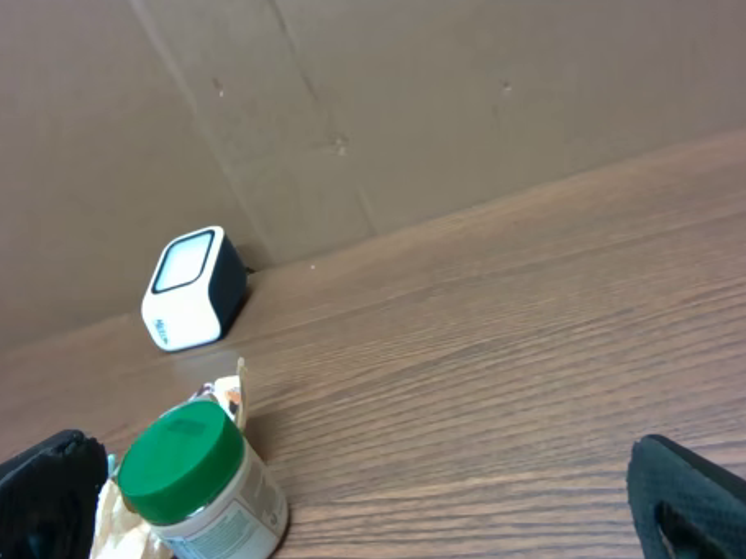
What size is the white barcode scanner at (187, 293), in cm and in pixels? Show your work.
Actual size ≈ 12.5 cm
Opposite edges: (143, 316), (242, 266)
Size in pixels = √((242 - 143)² + (316 - 266)²) = 111 px
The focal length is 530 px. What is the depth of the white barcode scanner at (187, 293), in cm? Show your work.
Distance = focal length × actual size / size in pixels = 530 × 12.5 / 111 = 59.7 cm
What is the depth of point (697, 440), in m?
0.27
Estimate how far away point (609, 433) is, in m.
0.29
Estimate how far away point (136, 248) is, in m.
0.72
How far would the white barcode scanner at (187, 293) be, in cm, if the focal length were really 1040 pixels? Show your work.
Distance = focal length × actual size / size in pixels = 1040 × 12.5 / 111 = 117.1 cm
